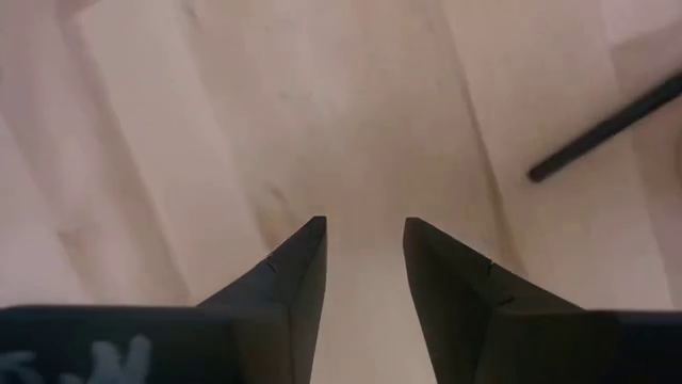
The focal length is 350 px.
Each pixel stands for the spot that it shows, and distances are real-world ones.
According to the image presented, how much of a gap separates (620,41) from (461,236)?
0.083 meters

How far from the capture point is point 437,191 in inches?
5.09

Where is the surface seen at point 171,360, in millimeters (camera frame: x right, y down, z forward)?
(-18, 18, 37)

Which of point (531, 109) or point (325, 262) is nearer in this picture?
point (325, 262)

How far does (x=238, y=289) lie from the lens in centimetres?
6.3

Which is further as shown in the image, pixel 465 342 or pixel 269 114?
pixel 269 114

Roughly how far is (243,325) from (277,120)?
105 millimetres

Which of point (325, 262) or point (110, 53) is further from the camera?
point (110, 53)

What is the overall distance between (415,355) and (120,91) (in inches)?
6.38

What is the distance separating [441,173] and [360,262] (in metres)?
0.047

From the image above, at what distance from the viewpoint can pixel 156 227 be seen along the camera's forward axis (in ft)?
0.485

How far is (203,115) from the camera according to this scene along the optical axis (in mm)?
136

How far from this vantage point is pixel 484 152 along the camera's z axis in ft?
0.409

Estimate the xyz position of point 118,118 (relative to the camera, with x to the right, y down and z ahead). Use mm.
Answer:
(-91, -31, 142)

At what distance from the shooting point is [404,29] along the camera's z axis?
4.77 inches

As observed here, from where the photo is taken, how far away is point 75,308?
0.036 meters

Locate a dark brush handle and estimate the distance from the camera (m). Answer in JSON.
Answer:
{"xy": [607, 126], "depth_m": 0.116}

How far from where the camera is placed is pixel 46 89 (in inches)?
5.65
